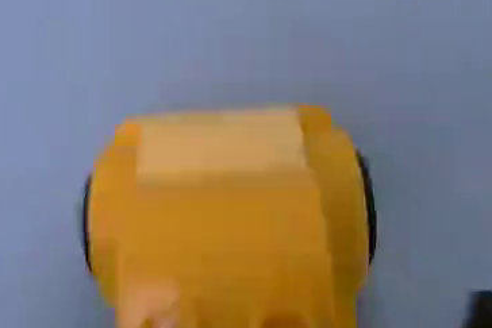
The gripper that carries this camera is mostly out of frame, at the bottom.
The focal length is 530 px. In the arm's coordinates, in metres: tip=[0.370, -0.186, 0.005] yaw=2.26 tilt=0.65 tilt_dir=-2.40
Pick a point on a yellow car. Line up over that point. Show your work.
Yellow car: at (227, 234)
Spot straight below the gripper: (228, 324)
Error right in the picture ≈ 0.001 m
Error up in the picture ≈ 0.016 m
Picture right, in the arm's axes = (cos(yaw), sin(yaw)) = (cos(2.26), sin(2.26)) = (-0.636, 0.772)
Picture up, in the arm's axes = (-sin(yaw), cos(yaw)) = (-0.772, -0.636)
Move = error right × picture right + error up × picture up = 0.001 × (-0.636, 0.772) + 0.016 × (-0.772, -0.636) = (-0.013, -0.009) m
Goal = tip + move = (0.370, -0.186) + (-0.013, -0.009) = (0.357, -0.195) m
Distance to move = √((-0.013)² + (-0.009)²) = 0.016 m
Lined up already (within 0.02 m)? 0.016 < 0.02, so yes
